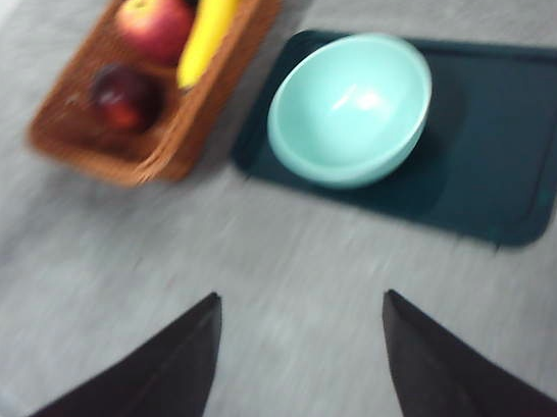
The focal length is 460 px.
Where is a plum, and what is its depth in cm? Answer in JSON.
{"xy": [123, 99], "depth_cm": 43.9}
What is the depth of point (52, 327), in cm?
42.5
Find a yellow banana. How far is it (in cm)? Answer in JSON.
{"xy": [212, 5], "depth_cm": 43.6}
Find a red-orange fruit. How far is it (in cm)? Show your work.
Pixel: (154, 22)
Edges: (120, 7), (186, 37)
Apparent size = sqrt((186 - 120)^2 + (37 - 7)^2) = 72 px
Actual size: about 6.8 cm
Distance = focal length * actual size / apparent size = 460 * 6.8 / 72 = 43.4 cm
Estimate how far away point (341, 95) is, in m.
0.39
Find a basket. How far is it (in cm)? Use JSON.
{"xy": [164, 152], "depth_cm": 38.2}
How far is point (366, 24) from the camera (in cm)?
44.4
